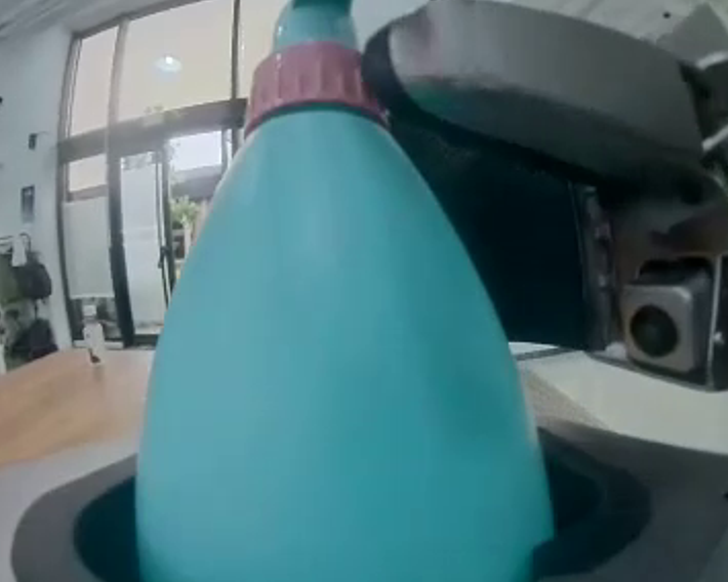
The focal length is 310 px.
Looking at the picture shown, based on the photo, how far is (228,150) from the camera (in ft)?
7.141

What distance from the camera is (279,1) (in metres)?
1.874

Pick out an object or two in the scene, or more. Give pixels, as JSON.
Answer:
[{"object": "spray bottle", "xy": [345, 410]}]

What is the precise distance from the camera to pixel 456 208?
0.092 metres

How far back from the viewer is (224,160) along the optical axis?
218.6cm
